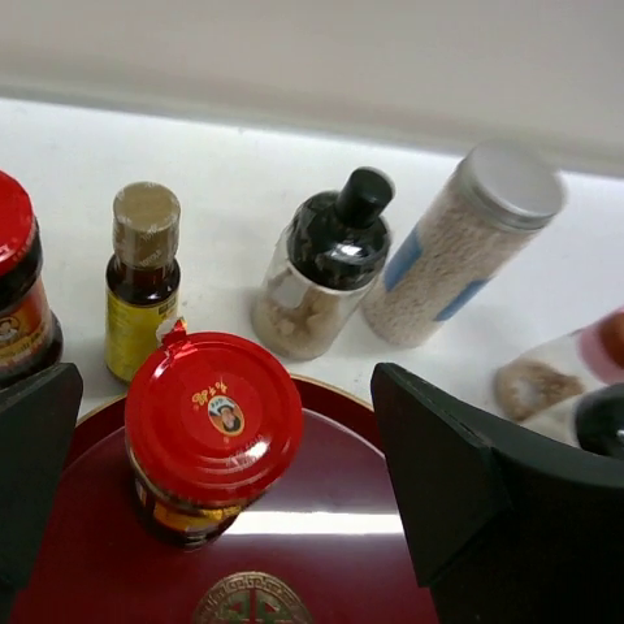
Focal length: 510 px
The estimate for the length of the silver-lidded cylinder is 15 cm.
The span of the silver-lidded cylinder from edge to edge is 6 cm.
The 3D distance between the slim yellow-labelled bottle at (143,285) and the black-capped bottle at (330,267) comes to 10 cm.
